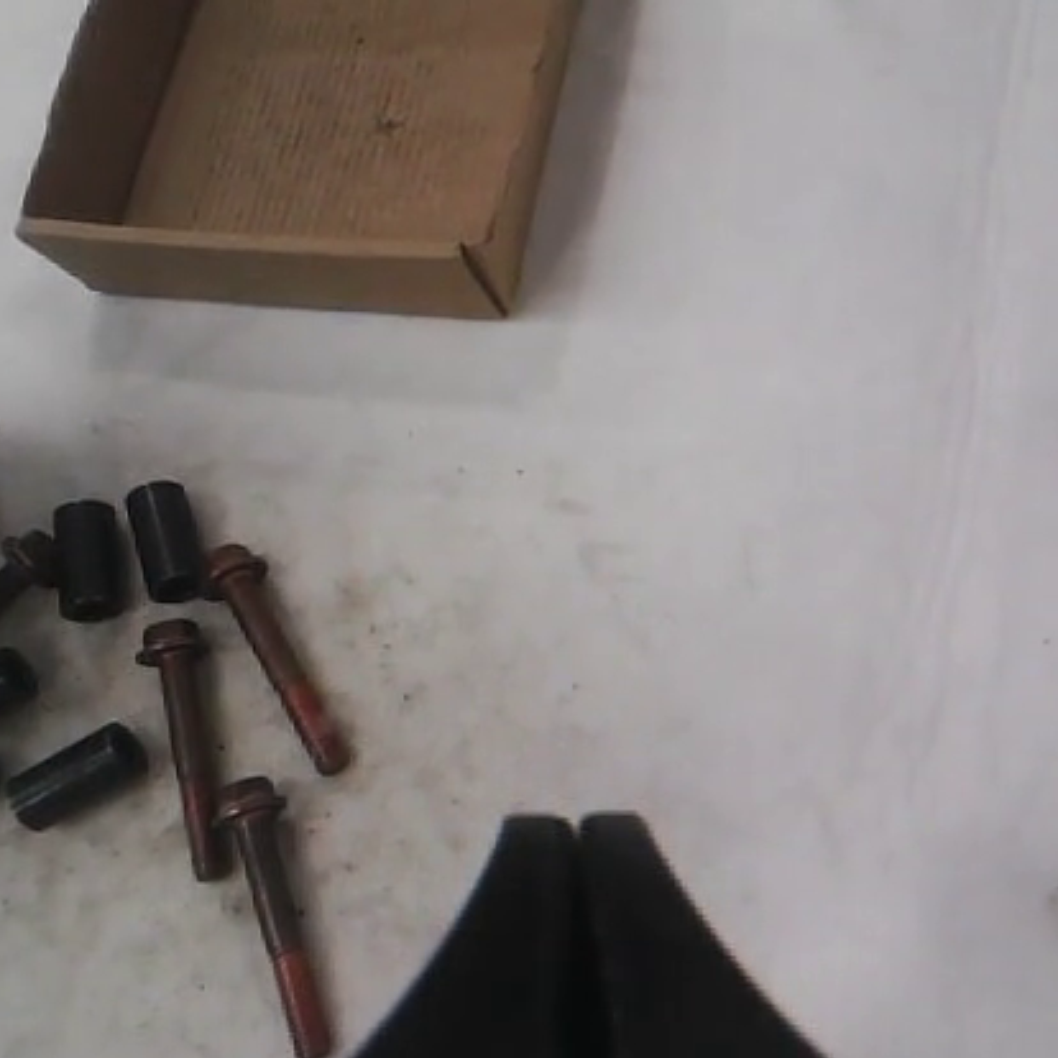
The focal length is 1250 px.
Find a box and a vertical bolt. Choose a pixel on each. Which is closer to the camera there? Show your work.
Box: pixel (336, 154), depth: about 41.6 cm
Vertical bolt: pixel (251, 806), depth: about 33.7 cm
Comparison: 33.7 < 41.6
Answer: vertical bolt
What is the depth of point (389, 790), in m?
0.343
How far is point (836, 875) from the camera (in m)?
0.309
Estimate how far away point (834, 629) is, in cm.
32.8
